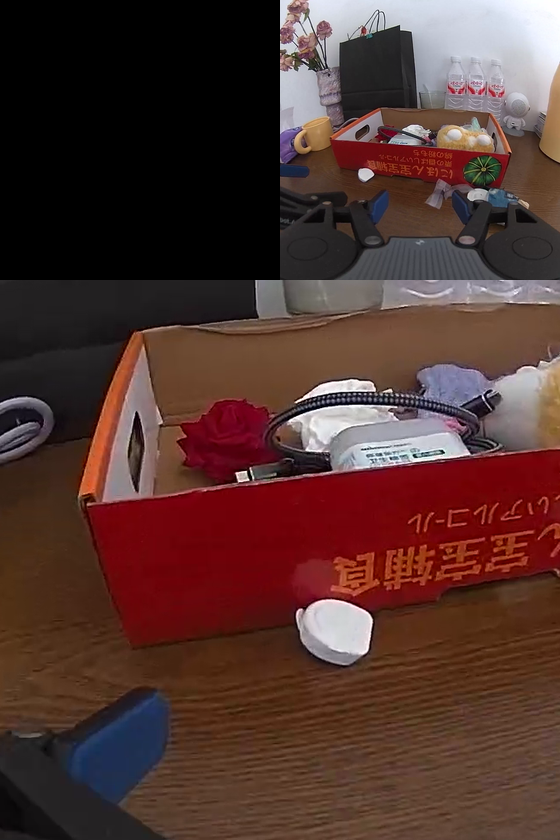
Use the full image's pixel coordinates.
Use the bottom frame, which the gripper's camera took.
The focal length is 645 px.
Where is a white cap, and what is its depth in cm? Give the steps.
Location: (336, 632)
Endpoints: (299, 632), (372, 632)
Apparent size = 372 − 299 = 73 px
Real size ≈ 2.8 cm
Distance from the camera = focal length × real size / apparent size = 645 × 2.8 / 73 = 24.7 cm
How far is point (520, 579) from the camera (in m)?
0.28
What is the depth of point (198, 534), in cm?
22.2
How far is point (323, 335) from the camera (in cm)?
41.8
